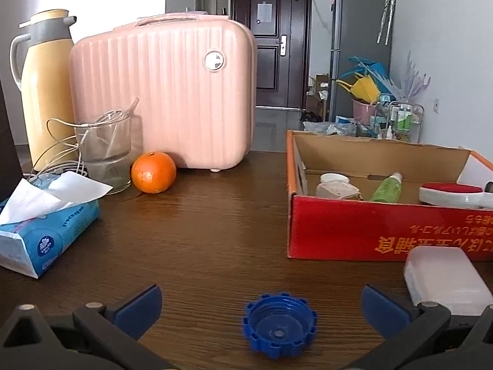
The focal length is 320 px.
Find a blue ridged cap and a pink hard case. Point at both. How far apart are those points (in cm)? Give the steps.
Blue ridged cap: at (279, 324), depth ≈ 23.1 cm
Pink hard case: at (188, 67), depth ≈ 40.4 cm
Gap in the image plane ≈ 31.1 cm
Depth gap = 40.4 - 23.1 = 17.3 cm
Distance = √(gap in the image plane² + depth gap²) = √(31.1² + 17.3²) = 35.6 cm
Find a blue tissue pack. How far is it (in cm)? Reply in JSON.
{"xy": [27, 248], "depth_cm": 23.9}
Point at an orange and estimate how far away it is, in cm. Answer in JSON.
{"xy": [153, 172], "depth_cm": 40.7}
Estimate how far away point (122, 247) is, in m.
0.318
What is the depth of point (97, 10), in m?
2.173
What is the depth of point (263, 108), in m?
4.542
